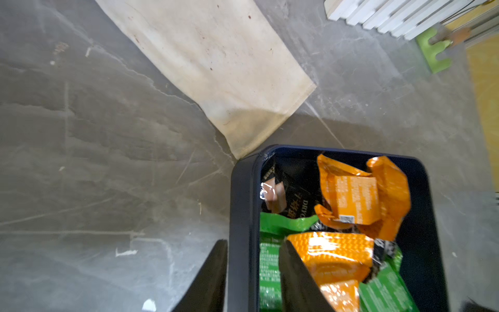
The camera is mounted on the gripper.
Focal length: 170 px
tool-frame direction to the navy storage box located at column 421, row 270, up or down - down
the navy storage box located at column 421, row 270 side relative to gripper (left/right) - right
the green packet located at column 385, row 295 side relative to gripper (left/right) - right
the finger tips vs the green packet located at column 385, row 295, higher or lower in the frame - higher
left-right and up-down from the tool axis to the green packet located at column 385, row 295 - 11 cm to the right; 8 cm down
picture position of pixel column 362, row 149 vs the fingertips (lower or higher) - higher
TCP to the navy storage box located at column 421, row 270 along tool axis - 4 cm
